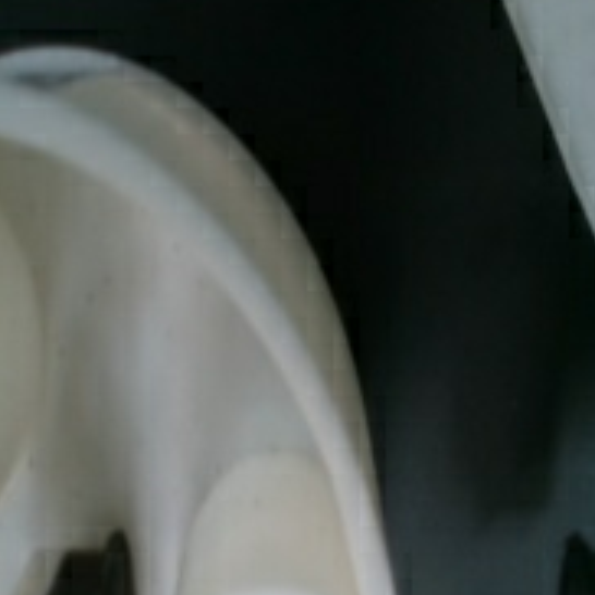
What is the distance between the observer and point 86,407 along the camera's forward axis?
3.21 inches

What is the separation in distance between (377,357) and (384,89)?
2.5 cm

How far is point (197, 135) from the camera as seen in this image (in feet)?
0.241

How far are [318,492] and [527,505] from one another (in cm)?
4.2

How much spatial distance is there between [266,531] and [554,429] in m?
0.053

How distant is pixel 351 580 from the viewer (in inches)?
2.58

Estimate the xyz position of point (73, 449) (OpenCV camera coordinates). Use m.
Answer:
(-0.035, 0.014, 0.083)

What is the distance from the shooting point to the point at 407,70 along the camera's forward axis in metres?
0.079

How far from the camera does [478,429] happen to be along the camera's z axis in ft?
0.293

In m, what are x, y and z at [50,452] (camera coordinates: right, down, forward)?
(-0.039, 0.014, 0.083)

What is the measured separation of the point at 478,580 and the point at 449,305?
31 millimetres

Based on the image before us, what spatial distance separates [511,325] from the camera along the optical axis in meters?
0.086

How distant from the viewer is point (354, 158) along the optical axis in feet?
0.267

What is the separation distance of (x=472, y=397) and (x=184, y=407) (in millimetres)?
48

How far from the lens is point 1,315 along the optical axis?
0.227 feet

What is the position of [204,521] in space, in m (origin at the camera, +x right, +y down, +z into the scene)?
(-0.014, 0.019, 0.079)

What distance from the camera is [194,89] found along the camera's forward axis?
79 millimetres

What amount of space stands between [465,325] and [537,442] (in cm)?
1.9
